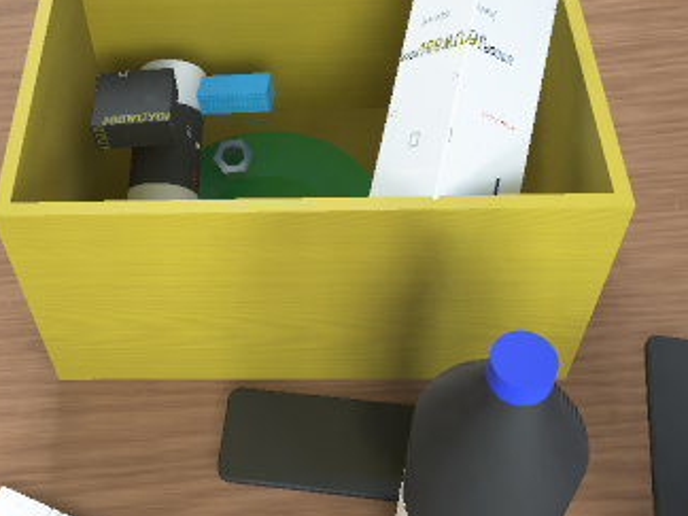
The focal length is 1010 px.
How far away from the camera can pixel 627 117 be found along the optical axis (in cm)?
97.9

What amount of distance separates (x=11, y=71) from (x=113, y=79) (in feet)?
0.81

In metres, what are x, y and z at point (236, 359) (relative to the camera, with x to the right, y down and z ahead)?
(-0.083, 0.079, 0.783)

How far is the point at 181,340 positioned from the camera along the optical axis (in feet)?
2.48

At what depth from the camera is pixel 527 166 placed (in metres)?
0.88

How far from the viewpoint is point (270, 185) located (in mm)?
914

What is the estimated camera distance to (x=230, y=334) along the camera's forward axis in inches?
29.59

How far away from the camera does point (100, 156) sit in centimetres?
92.5

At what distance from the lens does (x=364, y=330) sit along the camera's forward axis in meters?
0.75

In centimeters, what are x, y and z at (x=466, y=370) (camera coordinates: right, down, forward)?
(6.0, 5.5, 52.0)

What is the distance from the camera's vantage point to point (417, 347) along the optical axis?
774 millimetres

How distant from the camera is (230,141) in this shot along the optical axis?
0.91m

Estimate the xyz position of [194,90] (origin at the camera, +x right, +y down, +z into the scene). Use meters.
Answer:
(-0.128, -0.145, 0.854)
